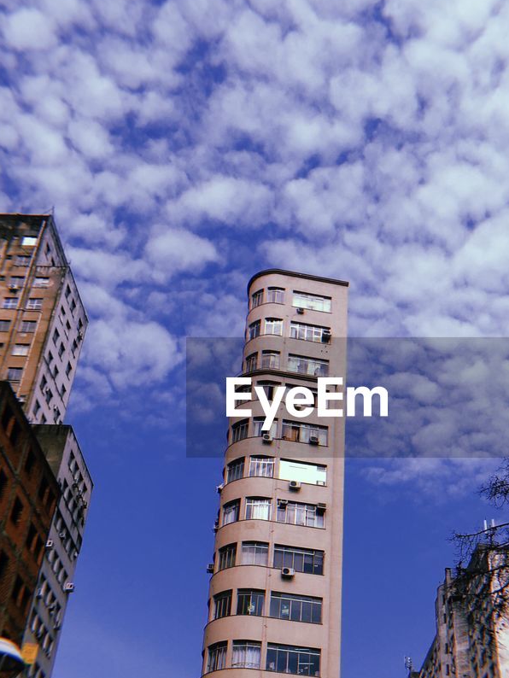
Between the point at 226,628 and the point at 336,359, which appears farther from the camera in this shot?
the point at 336,359

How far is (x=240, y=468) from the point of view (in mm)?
54611

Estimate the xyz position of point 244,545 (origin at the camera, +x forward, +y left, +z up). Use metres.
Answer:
(51.24, 0.55, -11.57)

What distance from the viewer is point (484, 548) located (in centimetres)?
1085

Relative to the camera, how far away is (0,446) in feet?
145

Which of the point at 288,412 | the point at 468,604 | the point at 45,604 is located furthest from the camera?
the point at 45,604

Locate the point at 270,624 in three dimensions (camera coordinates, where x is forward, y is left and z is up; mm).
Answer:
(48358, -829, -15212)

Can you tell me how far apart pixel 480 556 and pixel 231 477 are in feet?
146

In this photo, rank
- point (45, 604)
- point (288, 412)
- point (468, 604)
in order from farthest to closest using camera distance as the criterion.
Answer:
point (45, 604)
point (288, 412)
point (468, 604)

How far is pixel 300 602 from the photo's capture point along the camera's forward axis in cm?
4969

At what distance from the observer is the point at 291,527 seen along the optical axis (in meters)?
52.1

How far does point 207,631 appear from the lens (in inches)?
1963

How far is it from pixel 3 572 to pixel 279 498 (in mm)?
16127

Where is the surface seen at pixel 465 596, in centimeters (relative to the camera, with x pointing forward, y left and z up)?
(1081, -253, -310)

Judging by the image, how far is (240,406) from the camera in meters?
57.2

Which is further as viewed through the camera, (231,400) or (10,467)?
(231,400)

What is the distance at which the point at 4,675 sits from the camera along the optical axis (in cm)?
4311

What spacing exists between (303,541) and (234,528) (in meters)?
4.01

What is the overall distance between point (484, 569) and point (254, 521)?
42032 millimetres

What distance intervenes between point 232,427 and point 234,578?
34.5 feet

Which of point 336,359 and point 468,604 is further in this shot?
point 336,359

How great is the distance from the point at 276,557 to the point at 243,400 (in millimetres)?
10719

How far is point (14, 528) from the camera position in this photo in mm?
46154
